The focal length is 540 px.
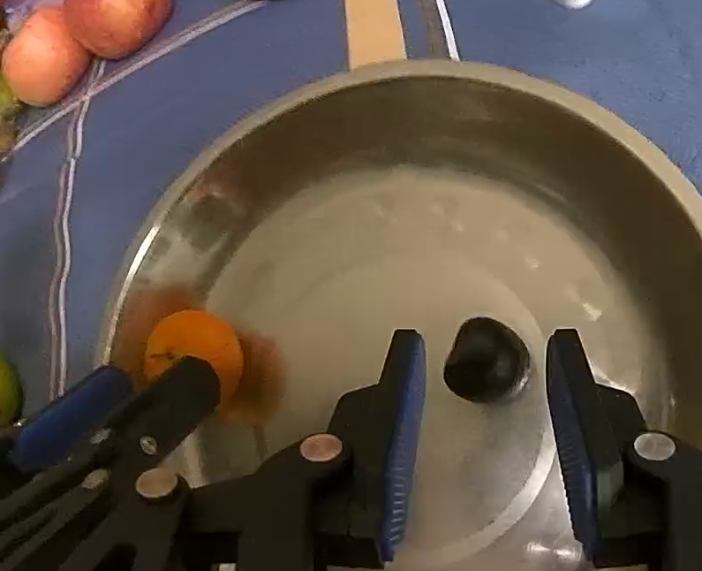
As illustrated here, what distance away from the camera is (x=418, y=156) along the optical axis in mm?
197

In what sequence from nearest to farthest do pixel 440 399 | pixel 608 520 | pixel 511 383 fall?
1. pixel 608 520
2. pixel 511 383
3. pixel 440 399

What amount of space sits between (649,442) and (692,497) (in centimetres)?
1.4

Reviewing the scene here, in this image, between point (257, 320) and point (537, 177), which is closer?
point (537, 177)

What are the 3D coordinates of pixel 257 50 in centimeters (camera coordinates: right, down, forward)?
(-5.3, -11.8, 26.2)

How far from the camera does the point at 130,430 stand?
134 mm

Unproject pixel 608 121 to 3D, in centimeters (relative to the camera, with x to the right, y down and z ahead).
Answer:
(7.7, -4.9, 14.5)

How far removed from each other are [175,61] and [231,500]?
279 mm

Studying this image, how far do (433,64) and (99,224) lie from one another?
20.1 cm

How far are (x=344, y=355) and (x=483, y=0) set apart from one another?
16.6 centimetres

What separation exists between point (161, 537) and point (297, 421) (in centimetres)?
13.1

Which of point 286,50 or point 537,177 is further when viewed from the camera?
point 286,50

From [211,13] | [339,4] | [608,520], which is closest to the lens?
[608,520]

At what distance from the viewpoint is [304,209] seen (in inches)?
8.53

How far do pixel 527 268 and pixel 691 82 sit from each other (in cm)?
9.9

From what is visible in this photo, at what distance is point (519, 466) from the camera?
16.1 centimetres

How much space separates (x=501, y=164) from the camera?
18.1 centimetres

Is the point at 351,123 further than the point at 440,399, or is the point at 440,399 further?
the point at 351,123

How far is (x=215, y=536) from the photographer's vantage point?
0.075 m

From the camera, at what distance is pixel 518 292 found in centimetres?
17.6

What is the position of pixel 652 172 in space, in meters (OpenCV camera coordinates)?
(0.086, -0.031, 0.136)

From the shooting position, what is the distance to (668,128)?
16.6cm

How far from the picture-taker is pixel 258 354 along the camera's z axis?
213 millimetres
